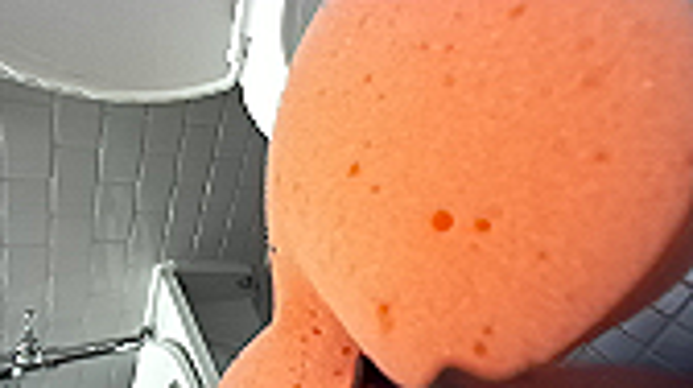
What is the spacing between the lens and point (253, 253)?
3.704ft

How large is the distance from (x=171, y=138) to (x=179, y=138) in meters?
0.02

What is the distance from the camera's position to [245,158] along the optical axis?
95.2 centimetres

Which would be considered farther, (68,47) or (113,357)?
(113,357)

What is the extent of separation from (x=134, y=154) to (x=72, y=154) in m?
0.11

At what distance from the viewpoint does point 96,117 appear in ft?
2.32

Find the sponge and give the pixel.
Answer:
(464, 187)

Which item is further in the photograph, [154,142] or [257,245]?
[257,245]

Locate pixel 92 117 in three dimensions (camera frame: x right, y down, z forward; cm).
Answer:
(-47.8, -15.6, 70.2)

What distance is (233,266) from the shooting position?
108.3 cm

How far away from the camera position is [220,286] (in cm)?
106.8

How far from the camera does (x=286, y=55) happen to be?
0.46 metres

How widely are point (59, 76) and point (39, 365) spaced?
695mm

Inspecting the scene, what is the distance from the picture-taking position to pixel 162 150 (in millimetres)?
816

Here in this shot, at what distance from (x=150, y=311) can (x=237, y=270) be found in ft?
0.82

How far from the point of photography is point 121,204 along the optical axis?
2.685ft

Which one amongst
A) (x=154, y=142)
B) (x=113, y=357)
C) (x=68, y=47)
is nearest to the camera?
(x=68, y=47)

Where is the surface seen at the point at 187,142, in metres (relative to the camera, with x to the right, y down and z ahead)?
(-0.349, -0.128, 0.842)
